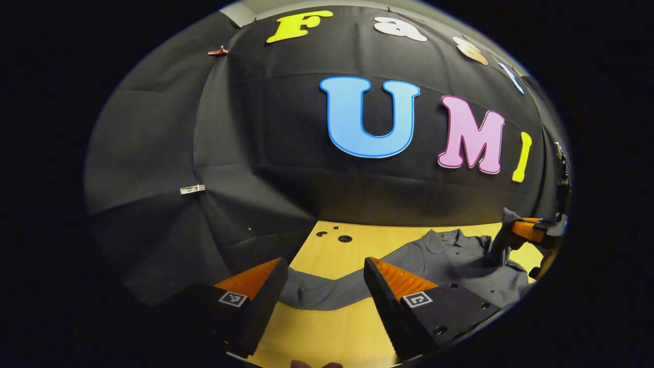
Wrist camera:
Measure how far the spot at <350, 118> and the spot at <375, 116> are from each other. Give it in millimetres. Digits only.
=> 81
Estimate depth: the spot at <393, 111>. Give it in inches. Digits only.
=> 18
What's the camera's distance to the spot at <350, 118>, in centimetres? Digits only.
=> 48
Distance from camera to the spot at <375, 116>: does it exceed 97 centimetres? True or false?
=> false
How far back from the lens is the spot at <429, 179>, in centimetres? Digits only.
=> 52
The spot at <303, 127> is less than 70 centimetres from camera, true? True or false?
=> true
